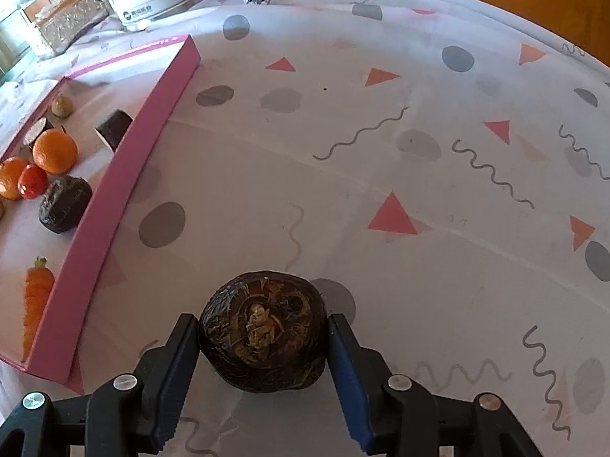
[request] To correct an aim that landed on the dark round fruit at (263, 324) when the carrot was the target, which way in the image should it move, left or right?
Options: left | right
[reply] left
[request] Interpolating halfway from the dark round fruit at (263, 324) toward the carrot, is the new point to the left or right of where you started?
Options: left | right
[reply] left
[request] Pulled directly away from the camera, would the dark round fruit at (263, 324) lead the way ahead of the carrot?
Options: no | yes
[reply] no
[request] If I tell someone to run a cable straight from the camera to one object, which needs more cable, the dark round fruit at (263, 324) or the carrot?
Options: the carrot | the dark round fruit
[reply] the carrot
